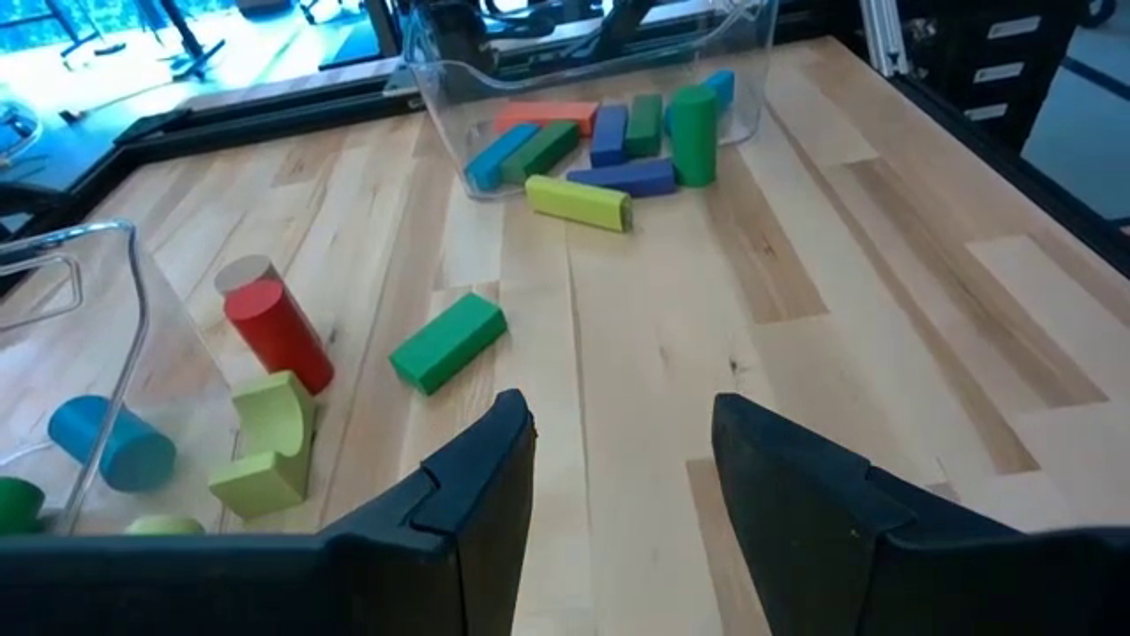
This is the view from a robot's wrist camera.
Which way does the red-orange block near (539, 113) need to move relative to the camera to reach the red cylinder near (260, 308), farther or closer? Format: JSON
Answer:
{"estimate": "closer"}
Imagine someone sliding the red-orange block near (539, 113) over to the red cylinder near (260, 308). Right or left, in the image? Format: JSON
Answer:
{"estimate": "left"}
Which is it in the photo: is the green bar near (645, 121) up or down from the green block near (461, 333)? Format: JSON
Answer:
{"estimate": "up"}
